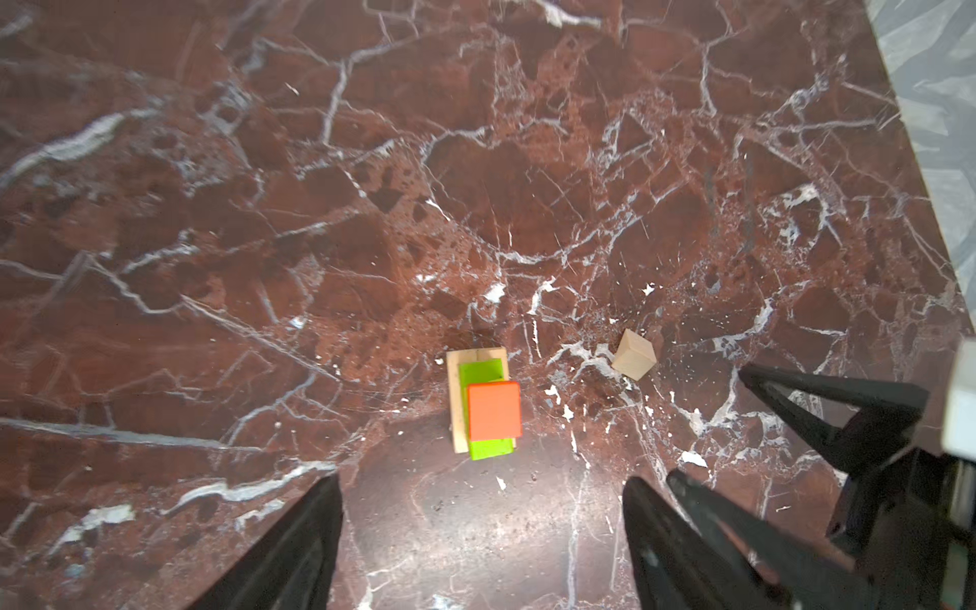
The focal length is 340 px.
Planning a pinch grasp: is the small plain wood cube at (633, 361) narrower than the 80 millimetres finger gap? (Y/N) Y
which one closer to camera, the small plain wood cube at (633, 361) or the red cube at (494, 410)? The red cube is closer.
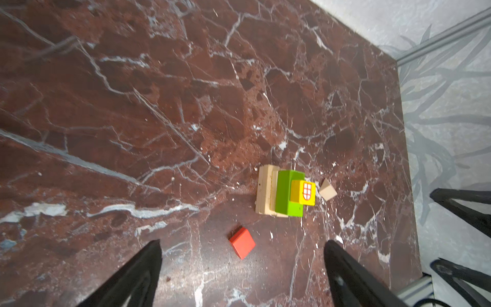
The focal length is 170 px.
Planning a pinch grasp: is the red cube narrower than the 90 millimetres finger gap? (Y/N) Y
